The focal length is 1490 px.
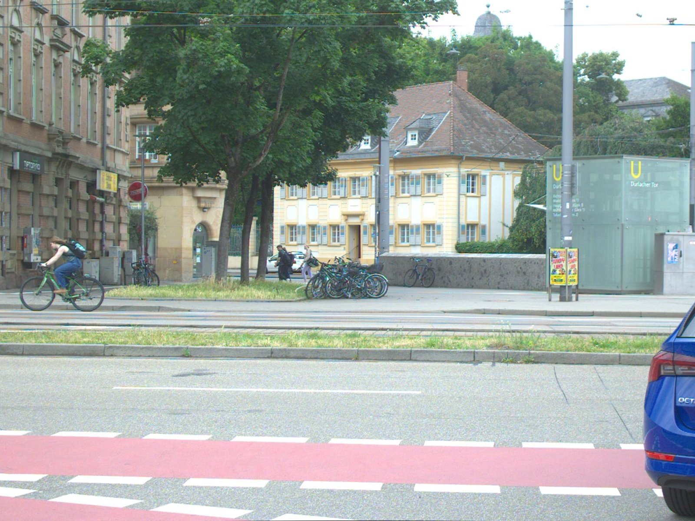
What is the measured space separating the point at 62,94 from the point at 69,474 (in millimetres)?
39078

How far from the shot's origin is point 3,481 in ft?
30.0

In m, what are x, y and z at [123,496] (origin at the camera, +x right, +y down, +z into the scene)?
(-1.31, 1.37, 8.68)

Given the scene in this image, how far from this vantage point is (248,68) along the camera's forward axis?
34.7 metres

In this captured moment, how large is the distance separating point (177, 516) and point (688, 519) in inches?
107

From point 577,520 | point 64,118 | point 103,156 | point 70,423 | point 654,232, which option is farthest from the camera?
point 103,156

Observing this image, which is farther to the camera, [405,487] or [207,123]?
[207,123]

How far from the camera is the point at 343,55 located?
35229 millimetres

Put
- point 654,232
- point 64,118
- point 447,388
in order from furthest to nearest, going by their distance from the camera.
point 64,118
point 654,232
point 447,388

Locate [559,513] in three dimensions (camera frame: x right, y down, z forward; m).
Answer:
(1.19, 1.41, 8.33)

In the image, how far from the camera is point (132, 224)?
58.3 metres

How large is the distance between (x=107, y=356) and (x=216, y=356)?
1.29 m

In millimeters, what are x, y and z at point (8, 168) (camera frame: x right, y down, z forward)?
(-9197, -2482, 40395)

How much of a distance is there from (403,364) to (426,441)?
5669 mm

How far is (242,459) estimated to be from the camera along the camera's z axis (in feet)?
33.4

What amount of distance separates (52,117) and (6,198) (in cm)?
648

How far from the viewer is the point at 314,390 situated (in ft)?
46.7

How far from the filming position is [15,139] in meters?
40.7

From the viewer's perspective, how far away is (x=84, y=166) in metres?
49.5

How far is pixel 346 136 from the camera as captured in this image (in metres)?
49.8

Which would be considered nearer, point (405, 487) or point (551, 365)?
point (405, 487)

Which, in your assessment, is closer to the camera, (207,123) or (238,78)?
(238,78)

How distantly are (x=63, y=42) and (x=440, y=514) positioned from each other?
41144mm
